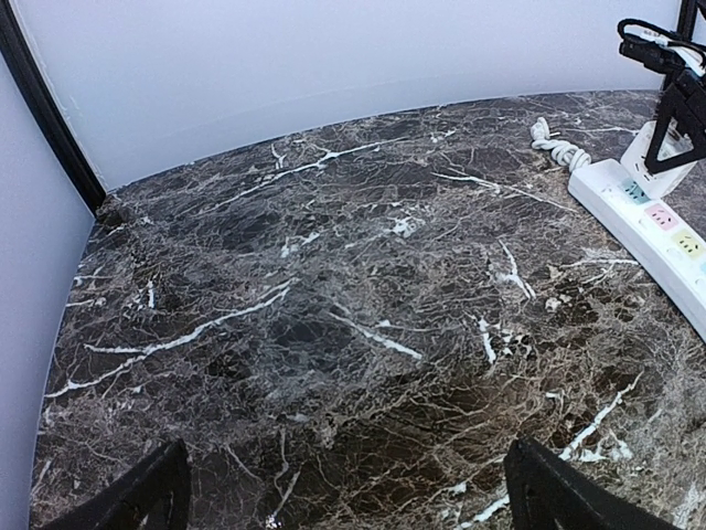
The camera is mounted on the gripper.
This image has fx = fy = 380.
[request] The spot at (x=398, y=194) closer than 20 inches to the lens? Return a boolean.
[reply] True
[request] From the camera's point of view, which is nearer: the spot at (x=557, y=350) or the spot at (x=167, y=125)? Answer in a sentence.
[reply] Between the spot at (x=557, y=350) and the spot at (x=167, y=125), the lens is nearest to the spot at (x=557, y=350).
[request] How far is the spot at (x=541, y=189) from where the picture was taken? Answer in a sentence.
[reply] The distance from the camera to the spot at (x=541, y=189) comes out to 15.0 inches.
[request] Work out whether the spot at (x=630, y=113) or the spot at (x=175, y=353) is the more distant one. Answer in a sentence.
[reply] Of the pair the spot at (x=630, y=113) and the spot at (x=175, y=353), the one farther out is the spot at (x=630, y=113).
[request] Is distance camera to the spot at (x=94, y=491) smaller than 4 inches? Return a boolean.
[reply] False
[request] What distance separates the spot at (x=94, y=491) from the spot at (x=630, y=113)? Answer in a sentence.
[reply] The real-world distance between the spot at (x=94, y=491) and the spot at (x=630, y=113) is approximately 34.1 inches.
